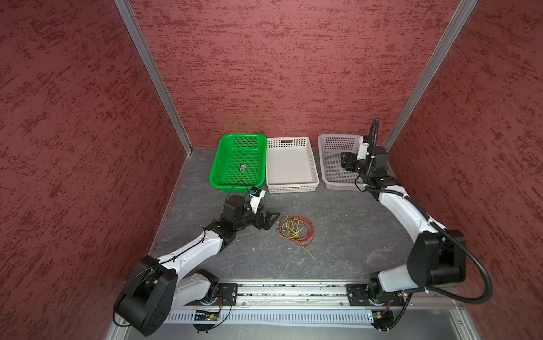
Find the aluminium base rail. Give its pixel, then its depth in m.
(251, 295), 0.763 m
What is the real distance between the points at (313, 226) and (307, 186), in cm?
19.2
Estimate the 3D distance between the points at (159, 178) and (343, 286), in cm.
93.2
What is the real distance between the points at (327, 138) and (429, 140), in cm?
48.0
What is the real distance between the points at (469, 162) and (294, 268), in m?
0.75
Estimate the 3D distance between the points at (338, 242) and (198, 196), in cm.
69.9
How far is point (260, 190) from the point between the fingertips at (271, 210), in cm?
12.3
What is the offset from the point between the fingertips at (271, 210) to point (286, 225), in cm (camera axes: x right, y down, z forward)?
6.2, 8.3, 7.7
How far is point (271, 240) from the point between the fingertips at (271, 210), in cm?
15.0
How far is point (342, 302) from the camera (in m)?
0.74
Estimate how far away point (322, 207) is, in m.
1.00
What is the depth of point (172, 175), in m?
1.10
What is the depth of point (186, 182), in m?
1.09
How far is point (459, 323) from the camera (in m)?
0.70
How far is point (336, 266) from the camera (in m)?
0.82
